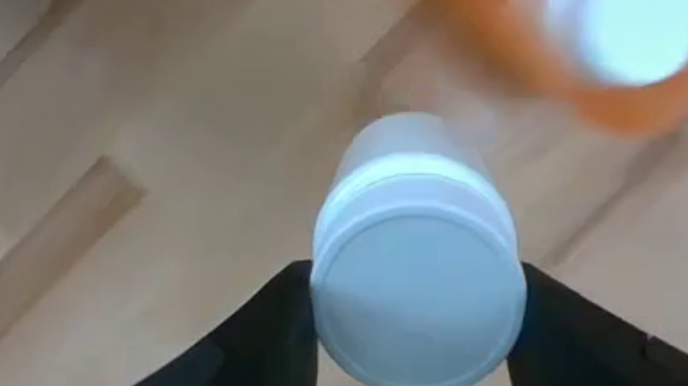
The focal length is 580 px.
distance camera the spot at [321, 69]
Answer in centimeters.
23cm.
distance camera the spot at [417, 73]
Answer in centimeters.
23cm.
distance camera the spot at [628, 121]
Answer in centimeters.
17cm.
distance camera the spot at [444, 259]
Answer in centimeters.
9cm.
distance camera the spot at [61, 20]
Answer in centimeters.
22cm.
distance camera the spot at [181, 245]
Answer in centimeters.
24cm.
Let me know the depth of the spot at [508, 356]. Answer in centimeters.
10cm.
